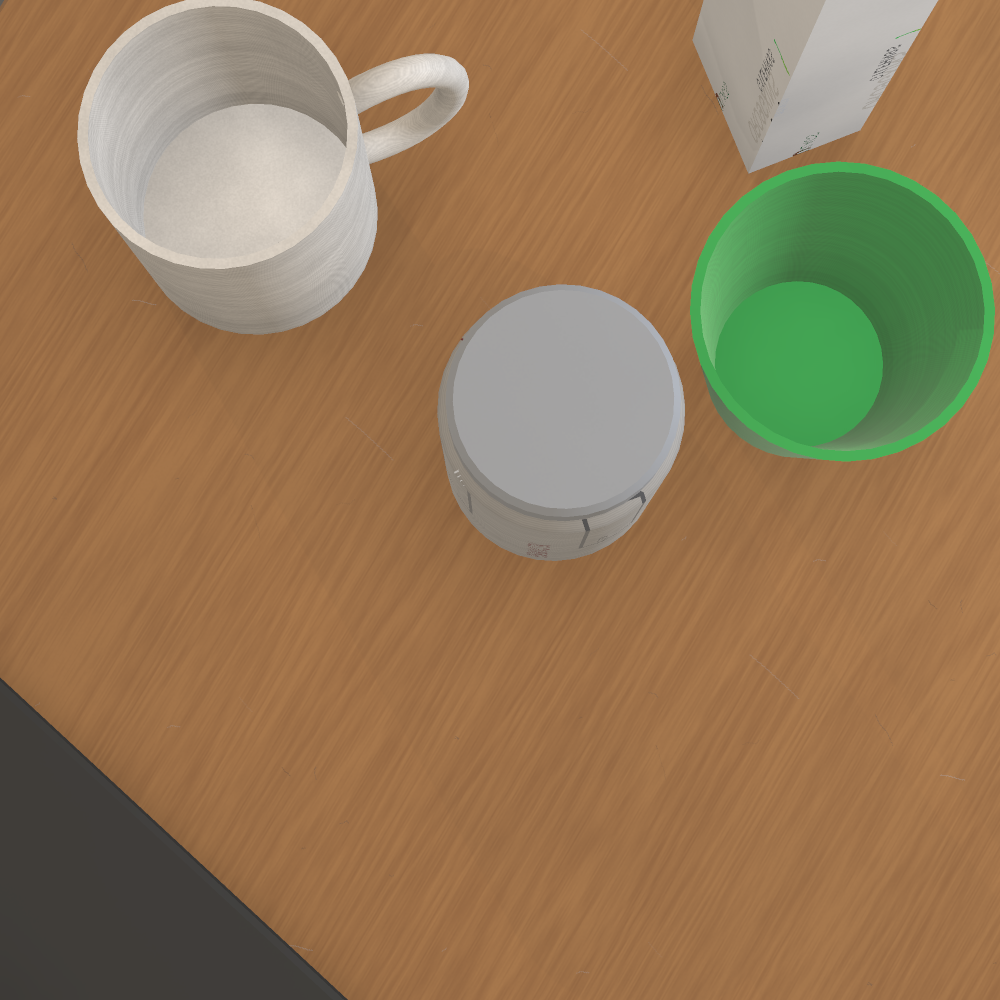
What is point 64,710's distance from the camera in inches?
25.84

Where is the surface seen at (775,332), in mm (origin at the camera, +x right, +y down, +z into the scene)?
(90, -55, 666)

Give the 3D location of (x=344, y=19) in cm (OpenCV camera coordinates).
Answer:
(-5.2, -16.1, 68.2)

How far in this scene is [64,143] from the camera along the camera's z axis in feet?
2.22

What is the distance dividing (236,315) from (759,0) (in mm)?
188

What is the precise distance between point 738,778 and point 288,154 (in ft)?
0.82

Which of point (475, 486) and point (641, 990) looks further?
point (641, 990)

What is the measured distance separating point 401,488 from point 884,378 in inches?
6.34

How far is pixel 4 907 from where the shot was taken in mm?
639

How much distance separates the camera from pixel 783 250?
63.9 centimetres

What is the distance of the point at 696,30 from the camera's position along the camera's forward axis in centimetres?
66.9

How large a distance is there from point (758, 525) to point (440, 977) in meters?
0.18

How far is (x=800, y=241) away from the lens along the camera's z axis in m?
0.64

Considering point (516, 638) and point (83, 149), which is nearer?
point (83, 149)

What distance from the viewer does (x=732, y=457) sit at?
0.67 m

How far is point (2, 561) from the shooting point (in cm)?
66.2

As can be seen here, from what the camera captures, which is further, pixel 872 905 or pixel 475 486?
pixel 872 905

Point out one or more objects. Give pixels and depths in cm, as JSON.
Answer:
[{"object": "mug", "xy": [247, 157], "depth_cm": 67.3}]
